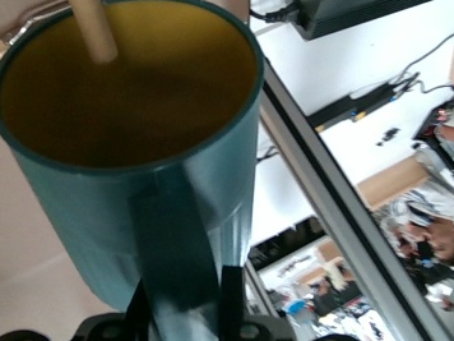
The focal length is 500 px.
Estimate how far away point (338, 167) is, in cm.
55.8
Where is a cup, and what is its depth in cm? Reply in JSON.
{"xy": [133, 148], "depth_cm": 19.4}
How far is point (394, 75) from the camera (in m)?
1.068
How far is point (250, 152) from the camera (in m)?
0.145
